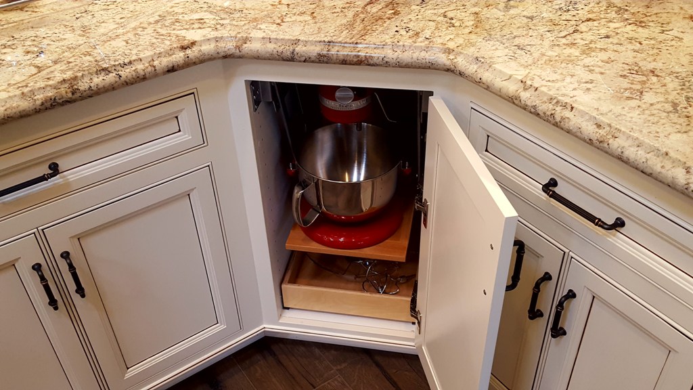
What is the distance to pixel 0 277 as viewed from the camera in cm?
102

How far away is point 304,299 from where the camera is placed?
4.84ft

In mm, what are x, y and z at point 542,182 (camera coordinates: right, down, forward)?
(313, -20, 930)

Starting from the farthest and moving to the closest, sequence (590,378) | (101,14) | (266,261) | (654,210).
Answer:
(266,261) > (101,14) > (590,378) > (654,210)

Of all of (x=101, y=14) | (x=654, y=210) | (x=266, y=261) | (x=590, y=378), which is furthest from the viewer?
(x=266, y=261)

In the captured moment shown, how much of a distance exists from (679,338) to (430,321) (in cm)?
54

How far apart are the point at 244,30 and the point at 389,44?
273 mm

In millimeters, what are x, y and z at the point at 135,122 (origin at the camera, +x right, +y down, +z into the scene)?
(-374, -129, 1028)

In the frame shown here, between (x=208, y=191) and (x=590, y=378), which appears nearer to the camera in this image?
(x=590, y=378)

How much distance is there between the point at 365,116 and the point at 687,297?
796 mm

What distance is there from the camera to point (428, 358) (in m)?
1.30

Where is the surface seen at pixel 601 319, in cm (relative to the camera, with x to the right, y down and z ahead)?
(40, 20, 92)

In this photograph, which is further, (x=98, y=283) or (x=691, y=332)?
(x=98, y=283)

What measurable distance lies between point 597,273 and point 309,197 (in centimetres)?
71

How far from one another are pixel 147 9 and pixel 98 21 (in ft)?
0.33

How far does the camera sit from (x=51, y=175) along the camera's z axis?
0.97 metres

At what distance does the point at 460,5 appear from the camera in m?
1.16

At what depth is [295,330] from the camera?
4.91 feet

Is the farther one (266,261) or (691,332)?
(266,261)

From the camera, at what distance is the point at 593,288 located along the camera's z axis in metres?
0.91

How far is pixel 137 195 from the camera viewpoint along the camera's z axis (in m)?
1.10

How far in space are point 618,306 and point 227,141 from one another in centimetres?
76

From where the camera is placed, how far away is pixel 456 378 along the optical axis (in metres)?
1.10
